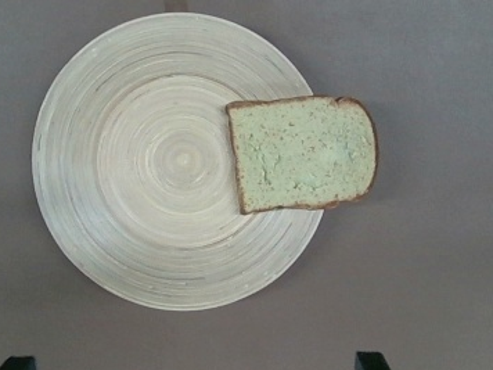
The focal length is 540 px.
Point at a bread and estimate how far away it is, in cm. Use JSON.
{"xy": [306, 151], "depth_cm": 52.5}
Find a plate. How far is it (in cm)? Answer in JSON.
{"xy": [132, 151], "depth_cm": 56.3}
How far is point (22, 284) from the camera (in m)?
0.597
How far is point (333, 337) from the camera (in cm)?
60.3
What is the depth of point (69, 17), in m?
0.559
